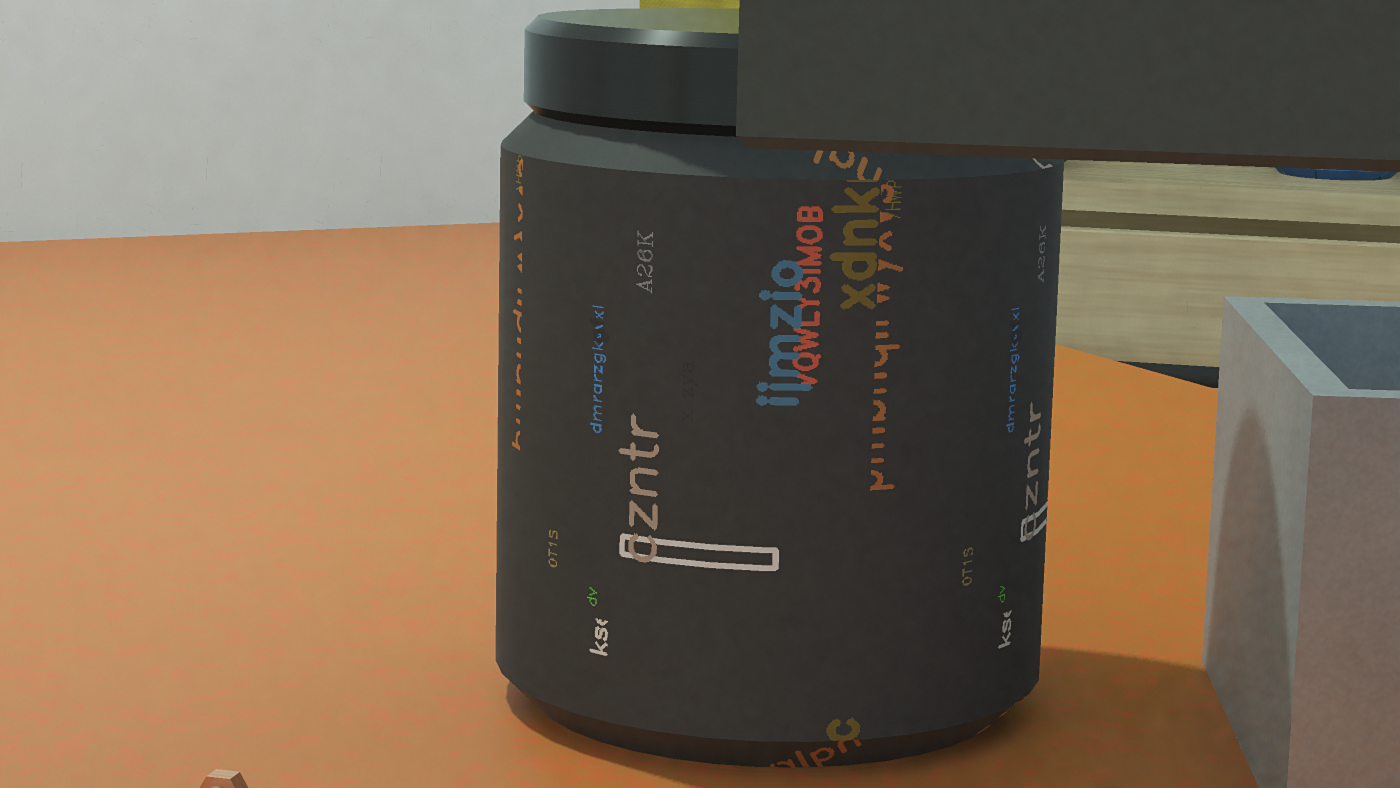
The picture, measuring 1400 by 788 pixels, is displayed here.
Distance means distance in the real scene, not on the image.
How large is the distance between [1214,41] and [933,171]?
7.32 inches

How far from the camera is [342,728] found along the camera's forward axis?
1.383ft

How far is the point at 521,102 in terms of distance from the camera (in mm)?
1033

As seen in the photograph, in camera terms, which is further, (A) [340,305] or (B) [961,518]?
(A) [340,305]

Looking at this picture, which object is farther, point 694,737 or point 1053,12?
point 694,737

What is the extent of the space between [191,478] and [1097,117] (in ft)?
1.347

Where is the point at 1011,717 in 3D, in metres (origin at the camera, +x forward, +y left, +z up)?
(0.435, -0.050, -0.052)

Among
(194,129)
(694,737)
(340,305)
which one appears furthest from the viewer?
(194,129)

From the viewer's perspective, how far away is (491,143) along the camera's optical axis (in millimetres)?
1030

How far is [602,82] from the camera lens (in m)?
0.397

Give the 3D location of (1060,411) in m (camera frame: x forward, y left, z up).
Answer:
(0.690, -0.092, -0.004)

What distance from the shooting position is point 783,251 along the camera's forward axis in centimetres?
38.7

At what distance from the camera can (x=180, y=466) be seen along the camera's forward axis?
1.978 feet

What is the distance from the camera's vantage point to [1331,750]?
1.241 feet

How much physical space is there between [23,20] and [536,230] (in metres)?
0.584

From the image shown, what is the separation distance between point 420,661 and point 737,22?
12.2 cm

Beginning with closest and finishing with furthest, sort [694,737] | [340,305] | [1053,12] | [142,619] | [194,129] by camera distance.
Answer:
1. [1053,12]
2. [694,737]
3. [142,619]
4. [340,305]
5. [194,129]

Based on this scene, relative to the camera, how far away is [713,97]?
1.274ft

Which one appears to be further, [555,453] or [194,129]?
[194,129]

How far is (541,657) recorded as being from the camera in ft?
1.367

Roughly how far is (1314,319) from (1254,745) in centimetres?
8.0

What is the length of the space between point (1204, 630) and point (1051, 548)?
0.268 ft

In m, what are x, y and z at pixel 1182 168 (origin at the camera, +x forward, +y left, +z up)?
(1.592, -0.283, 0.132)
